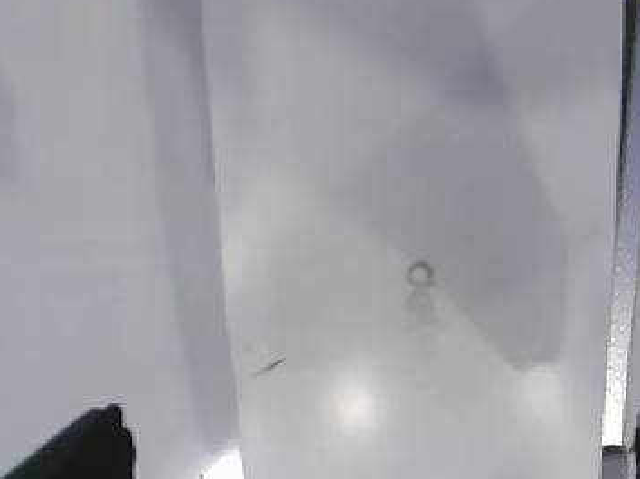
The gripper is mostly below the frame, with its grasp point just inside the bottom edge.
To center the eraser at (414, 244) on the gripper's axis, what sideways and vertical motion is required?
right 6 mm / up 21 mm
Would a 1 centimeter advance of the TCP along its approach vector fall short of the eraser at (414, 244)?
yes
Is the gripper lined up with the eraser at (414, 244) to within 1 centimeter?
no
